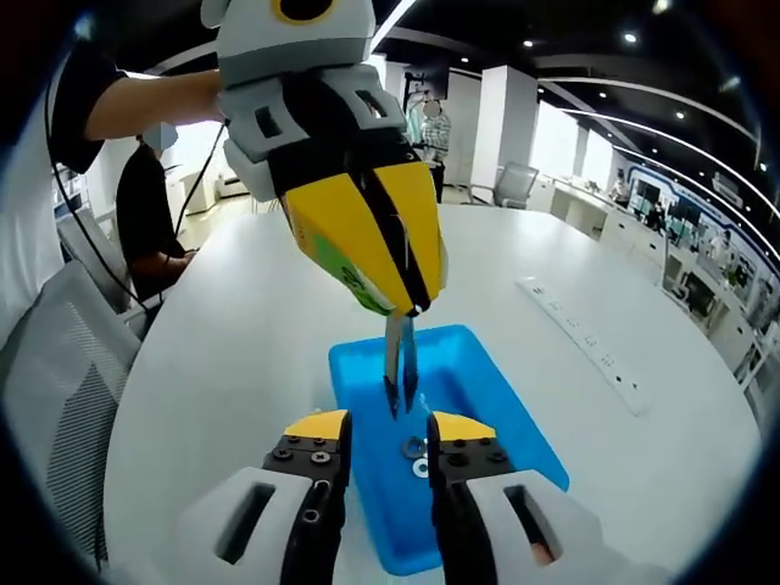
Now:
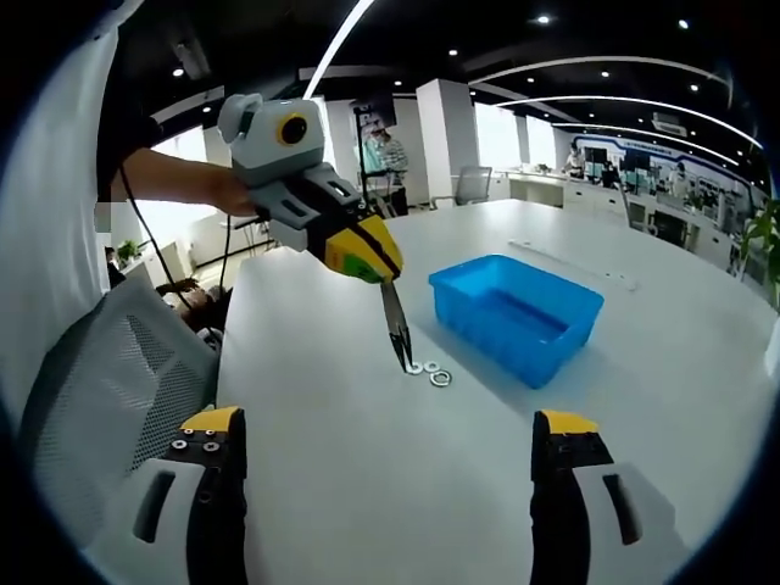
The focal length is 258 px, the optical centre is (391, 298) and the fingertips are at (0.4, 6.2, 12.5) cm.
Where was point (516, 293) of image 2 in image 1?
[471, 392]
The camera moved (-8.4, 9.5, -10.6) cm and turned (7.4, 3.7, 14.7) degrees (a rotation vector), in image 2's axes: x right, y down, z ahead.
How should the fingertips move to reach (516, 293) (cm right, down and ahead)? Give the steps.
In image 1: (471, 392)
Lens distortion: small
Without the rotation = (471, 392) rotated by (-7.4, -3.7, -14.7) degrees = (483, 406)
Parallax in y = 406 - 293 = 113 px
Pixels from centre = 406 - 298 = 108 px
Depth = (focal length * move down - pixels from centre * move ahead) / parallax = (258 * 9.5 - 108 * (-10.6)) / 113 = (2451 - (-1144.8)) / 113 = 3595.8 / 113 = 31.8 cm
Right of the camera: about 16.7 cm
Down from the camera: about -0.7 cm
From the fingertips = (right, down, depth) - fingertips = (16.7, -0.7, 31.8) - (0.4, 6.2, 12.5) = (16.3, -6.9, 19.3) cm
Would closing now pinch that exact spot? no
